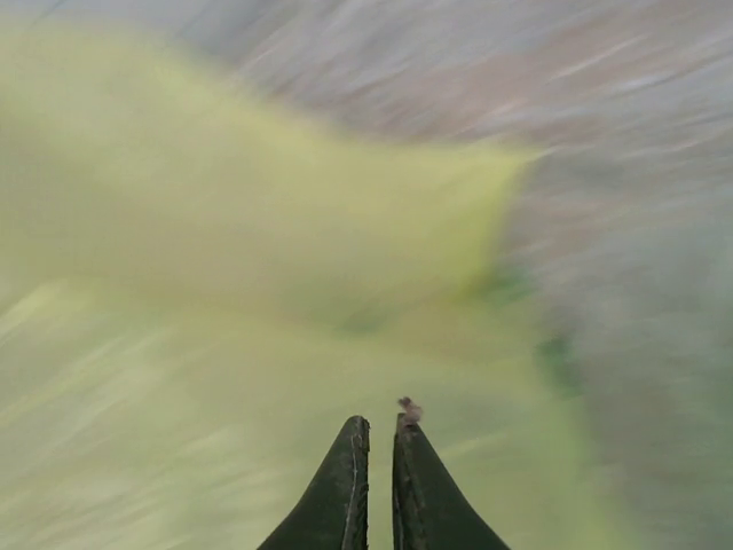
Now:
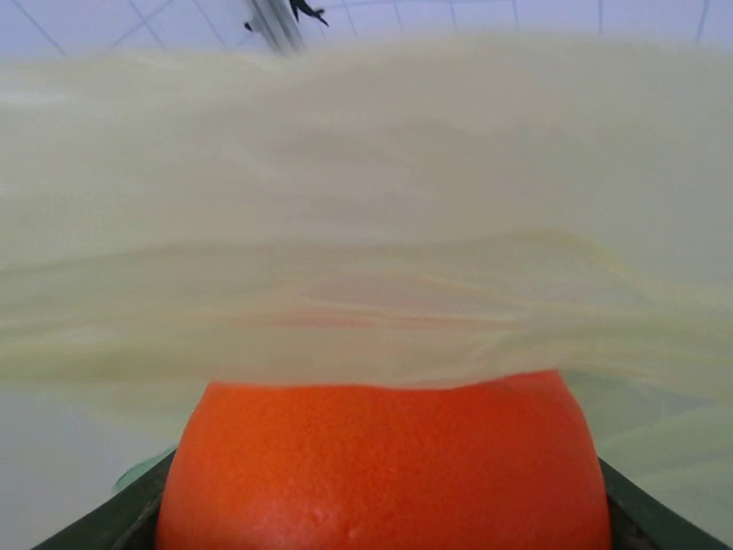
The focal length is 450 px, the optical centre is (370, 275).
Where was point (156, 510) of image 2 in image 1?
on the gripper
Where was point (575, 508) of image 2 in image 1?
on the gripper
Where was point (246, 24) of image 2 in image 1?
out of view
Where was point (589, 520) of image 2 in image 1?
on the gripper
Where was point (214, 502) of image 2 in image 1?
on the gripper
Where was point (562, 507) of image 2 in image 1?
on the gripper
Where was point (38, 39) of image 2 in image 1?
out of view
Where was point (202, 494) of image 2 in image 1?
on the gripper
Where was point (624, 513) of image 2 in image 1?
on the gripper
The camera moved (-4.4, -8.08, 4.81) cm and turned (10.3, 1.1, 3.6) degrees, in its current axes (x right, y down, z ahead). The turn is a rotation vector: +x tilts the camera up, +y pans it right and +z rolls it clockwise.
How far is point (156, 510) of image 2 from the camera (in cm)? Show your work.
In image 1: it moves with the camera, so can't triangulate
Estimated depth ≈ 6.1 cm
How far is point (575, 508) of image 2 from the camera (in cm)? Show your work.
In image 1: it moves with the camera, so can't triangulate
Estimated depth ≈ 6.4 cm
